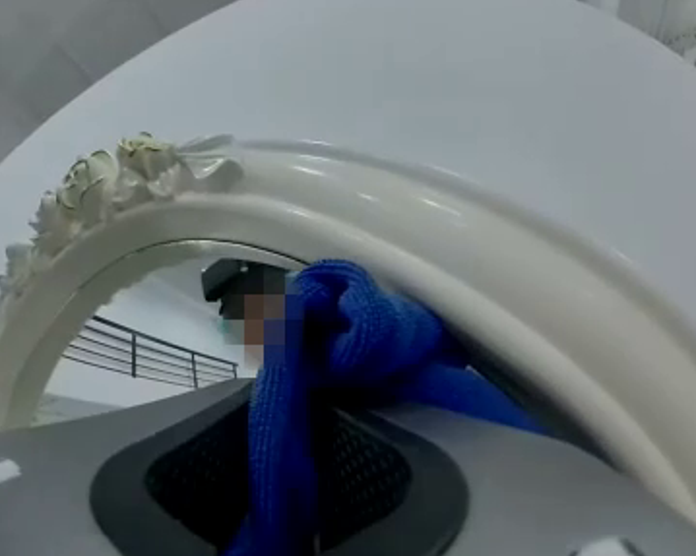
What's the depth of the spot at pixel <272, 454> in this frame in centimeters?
About 8.3 cm
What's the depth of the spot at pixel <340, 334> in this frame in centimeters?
About 9.0 cm
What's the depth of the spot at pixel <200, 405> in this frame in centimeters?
About 7.9 cm
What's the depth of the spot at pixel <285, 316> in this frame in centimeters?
About 8.7 cm
